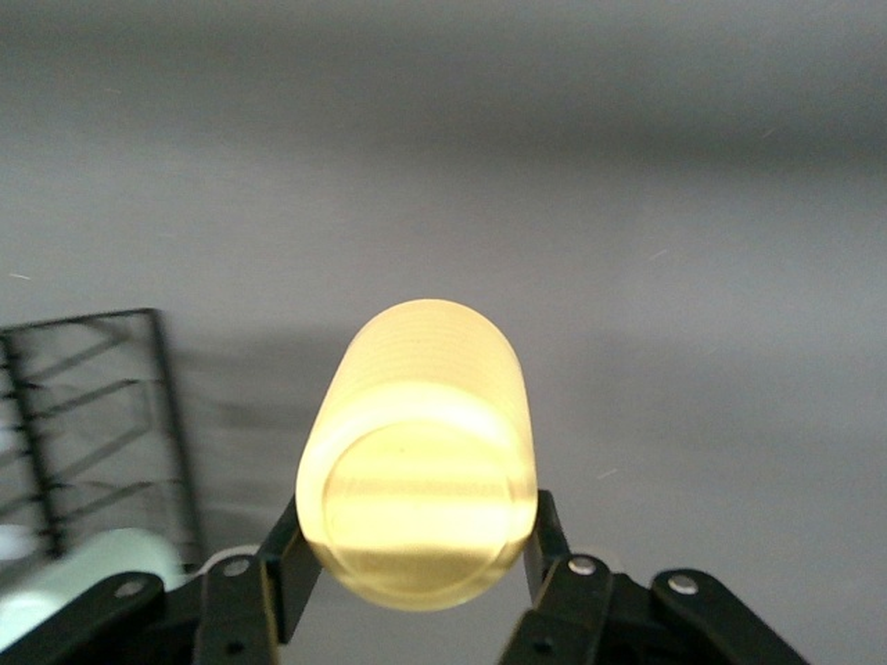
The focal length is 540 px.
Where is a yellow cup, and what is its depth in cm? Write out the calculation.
Location: (417, 474)
Endpoints: (318, 414), (535, 501)
Size in pixels = √((535 - 318)² + (501 - 414)²) = 234 px
Real size ≈ 6.0 cm
Depth = focal length · real size / size in pixels = 540 · 6.0 / 234 = 13.8 cm
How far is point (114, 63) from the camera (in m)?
0.39
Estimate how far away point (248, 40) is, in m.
0.38
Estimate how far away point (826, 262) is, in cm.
38.1
